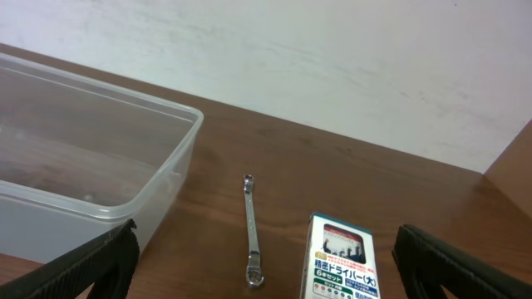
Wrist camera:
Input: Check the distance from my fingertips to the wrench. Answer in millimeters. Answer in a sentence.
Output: Measured from the fingertips, the wrench is 201 millimeters away.
